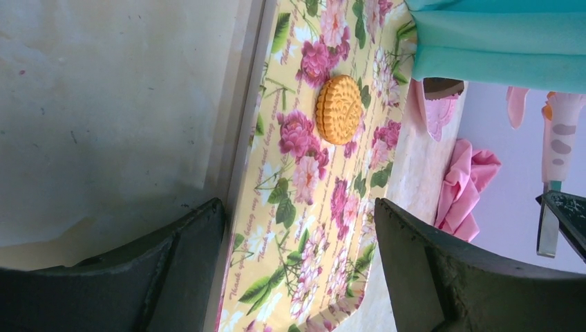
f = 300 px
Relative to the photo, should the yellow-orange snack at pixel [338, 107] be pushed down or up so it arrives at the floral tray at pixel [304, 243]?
Down.

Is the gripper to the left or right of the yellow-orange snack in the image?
Left.

